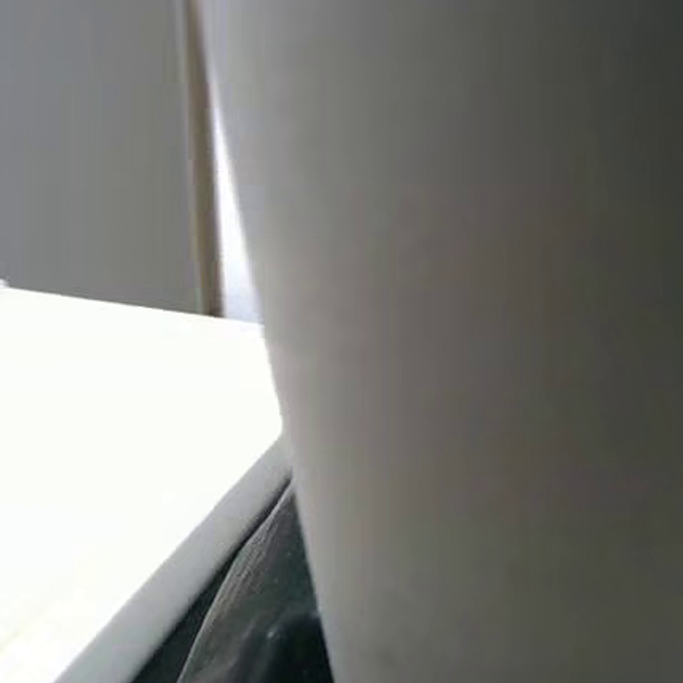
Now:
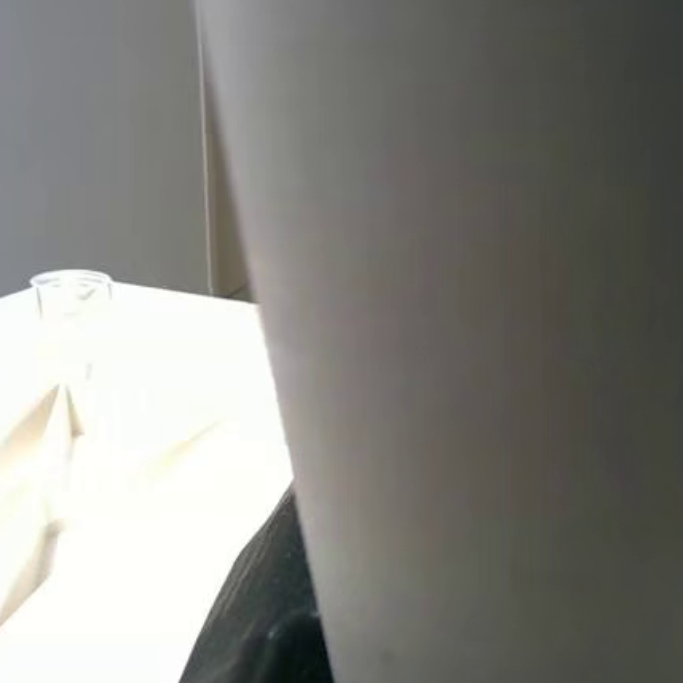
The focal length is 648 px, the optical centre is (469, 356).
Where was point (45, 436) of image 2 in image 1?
out of view
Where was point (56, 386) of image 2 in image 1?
out of view
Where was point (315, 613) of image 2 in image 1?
on the gripper
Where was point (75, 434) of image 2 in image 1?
out of view
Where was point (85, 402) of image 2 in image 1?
out of view
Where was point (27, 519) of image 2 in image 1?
out of view
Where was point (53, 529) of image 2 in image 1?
out of view
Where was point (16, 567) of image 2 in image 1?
out of view
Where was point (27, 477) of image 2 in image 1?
out of view
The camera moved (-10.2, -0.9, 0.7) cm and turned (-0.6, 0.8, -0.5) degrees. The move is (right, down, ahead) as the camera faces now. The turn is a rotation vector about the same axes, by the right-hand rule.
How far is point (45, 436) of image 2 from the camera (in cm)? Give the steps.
Match in image 1: out of view, so can't triangulate
Depth by eye ≈ 30.5 cm
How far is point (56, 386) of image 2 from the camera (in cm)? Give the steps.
Match in image 1: out of view, so can't triangulate
Depth by eye ≈ 34.4 cm
